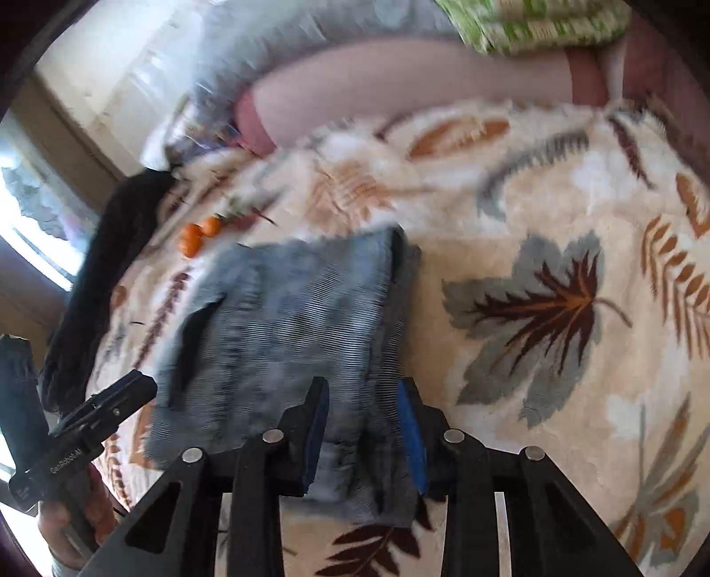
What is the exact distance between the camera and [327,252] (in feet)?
0.588

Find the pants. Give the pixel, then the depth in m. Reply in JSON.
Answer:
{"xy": [289, 311], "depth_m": 0.175}

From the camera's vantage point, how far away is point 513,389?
0.469ft

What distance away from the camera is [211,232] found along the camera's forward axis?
14.20 inches

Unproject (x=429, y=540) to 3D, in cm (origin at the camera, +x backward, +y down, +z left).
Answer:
(-11.5, 13.4, -4.1)

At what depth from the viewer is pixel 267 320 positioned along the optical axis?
17.9cm

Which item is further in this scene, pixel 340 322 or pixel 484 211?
pixel 484 211

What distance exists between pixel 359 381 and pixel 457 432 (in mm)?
72

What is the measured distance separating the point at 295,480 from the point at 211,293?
19.9 centimetres

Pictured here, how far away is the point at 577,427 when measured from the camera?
0.368ft

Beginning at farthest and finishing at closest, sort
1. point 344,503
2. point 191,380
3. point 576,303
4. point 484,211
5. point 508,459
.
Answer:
1. point 484,211
2. point 191,380
3. point 576,303
4. point 344,503
5. point 508,459

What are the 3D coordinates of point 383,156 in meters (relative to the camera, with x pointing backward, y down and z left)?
(-0.297, -0.194, -0.029)

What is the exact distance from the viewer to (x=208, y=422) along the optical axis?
152 millimetres

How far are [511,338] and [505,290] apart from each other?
0.036m

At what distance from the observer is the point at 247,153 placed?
1.696 ft

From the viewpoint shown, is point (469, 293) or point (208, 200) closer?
point (469, 293)

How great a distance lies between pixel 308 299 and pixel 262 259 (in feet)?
0.211

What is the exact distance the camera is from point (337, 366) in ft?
0.491
